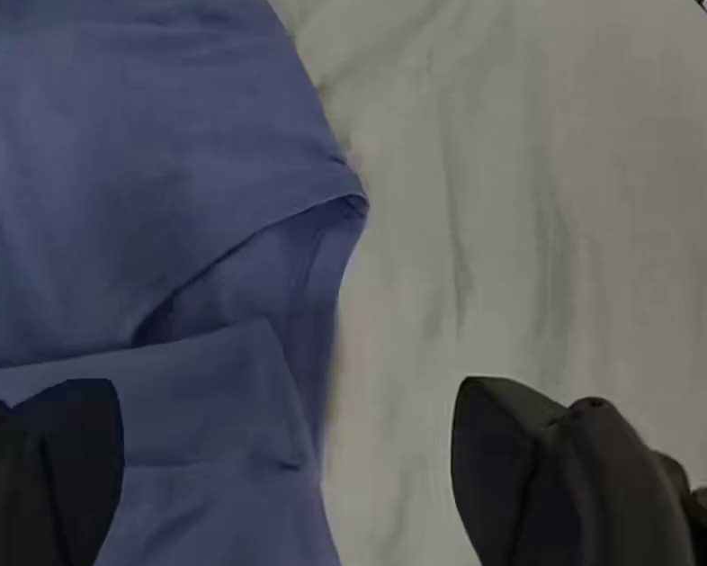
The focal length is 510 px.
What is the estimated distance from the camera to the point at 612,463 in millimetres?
74

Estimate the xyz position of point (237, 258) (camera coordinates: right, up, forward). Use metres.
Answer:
(-0.047, 0.009, 0.206)

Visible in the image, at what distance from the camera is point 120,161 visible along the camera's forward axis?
214 mm

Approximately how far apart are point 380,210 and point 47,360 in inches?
6.19

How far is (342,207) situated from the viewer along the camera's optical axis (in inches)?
8.48

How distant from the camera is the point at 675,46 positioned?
277 mm

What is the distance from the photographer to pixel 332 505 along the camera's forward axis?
0.178 metres

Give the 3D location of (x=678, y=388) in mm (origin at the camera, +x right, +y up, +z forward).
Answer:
(143, -53, 199)

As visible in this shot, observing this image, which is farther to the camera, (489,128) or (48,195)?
(489,128)

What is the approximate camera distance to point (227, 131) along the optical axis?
0.224m

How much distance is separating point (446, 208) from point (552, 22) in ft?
0.514

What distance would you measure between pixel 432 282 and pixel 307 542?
0.363 feet

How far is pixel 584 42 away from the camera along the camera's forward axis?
0.881ft

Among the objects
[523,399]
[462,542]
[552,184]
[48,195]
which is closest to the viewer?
[523,399]

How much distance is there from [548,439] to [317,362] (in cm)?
11.8

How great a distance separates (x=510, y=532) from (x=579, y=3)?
0.319 m

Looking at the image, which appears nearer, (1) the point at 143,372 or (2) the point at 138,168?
(1) the point at 143,372

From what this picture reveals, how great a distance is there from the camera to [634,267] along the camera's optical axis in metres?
0.218

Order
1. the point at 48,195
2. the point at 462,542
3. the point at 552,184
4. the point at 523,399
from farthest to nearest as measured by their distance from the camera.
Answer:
1. the point at 552,184
2. the point at 48,195
3. the point at 462,542
4. the point at 523,399

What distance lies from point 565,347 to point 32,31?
0.335 metres

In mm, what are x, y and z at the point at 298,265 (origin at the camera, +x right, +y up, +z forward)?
(-22, 7, 207)

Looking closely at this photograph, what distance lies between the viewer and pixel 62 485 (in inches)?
3.10

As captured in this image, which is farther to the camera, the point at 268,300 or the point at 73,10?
the point at 73,10
